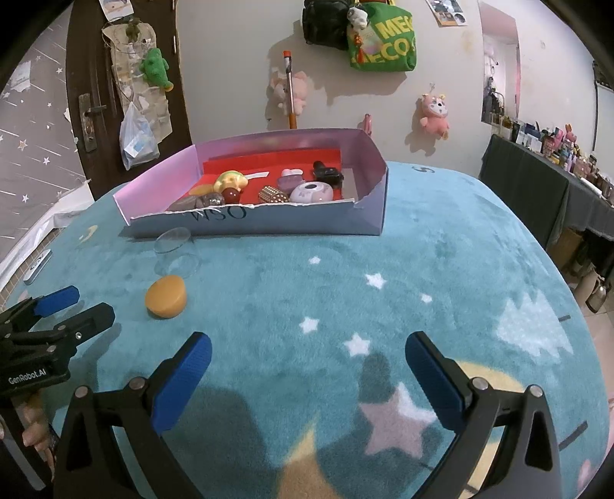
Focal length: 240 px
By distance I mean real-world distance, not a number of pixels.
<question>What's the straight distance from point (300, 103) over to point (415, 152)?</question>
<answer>Estimated: 67.9 cm.</answer>
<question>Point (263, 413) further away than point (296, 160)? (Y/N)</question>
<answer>N.</answer>
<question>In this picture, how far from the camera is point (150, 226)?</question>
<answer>Somewhere near 22.8 cm.</answer>
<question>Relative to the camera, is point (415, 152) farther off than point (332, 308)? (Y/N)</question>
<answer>Y.</answer>
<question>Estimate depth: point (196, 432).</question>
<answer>Estimated at 9.7 cm.</answer>
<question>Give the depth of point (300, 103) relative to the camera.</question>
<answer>I'd say 95.8 cm.</answer>
